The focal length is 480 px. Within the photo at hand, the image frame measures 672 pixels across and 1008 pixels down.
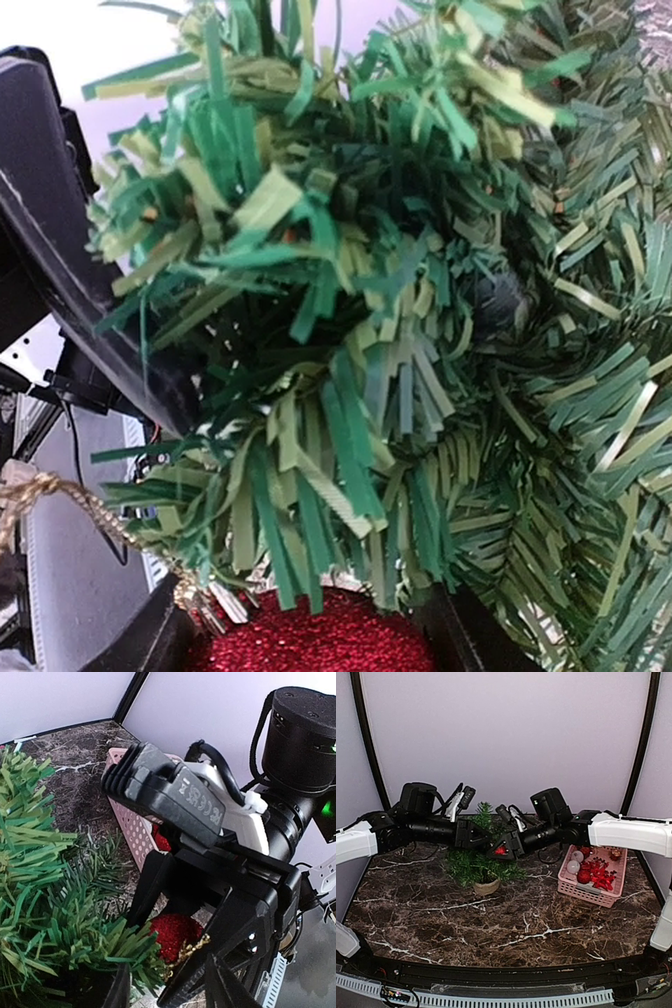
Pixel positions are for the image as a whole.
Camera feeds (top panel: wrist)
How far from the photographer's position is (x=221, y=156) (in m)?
0.050

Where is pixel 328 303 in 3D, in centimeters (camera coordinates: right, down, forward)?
(-0.1, -0.4, 6.0)

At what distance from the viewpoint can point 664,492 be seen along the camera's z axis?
0.063 meters

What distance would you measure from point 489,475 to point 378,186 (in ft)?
0.209

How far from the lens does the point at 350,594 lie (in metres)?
0.069

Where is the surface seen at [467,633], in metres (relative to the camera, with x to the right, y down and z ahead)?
(0.021, 0.046, 0.062)

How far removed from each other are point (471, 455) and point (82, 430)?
72.0cm

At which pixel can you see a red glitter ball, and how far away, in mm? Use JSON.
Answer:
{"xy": [297, 647], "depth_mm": 60}

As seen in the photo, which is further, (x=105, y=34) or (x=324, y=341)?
(x=105, y=34)

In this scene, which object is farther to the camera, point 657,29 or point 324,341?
point 657,29

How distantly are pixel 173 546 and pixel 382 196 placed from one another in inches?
2.25

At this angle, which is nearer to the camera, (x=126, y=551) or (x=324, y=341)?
(x=324, y=341)

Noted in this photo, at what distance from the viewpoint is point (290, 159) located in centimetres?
5.4

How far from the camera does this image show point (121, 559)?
475mm

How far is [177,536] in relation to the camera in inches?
2.40

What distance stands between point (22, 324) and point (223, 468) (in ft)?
0.276

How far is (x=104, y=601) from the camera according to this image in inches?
18.40

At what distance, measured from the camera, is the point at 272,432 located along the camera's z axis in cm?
6.1
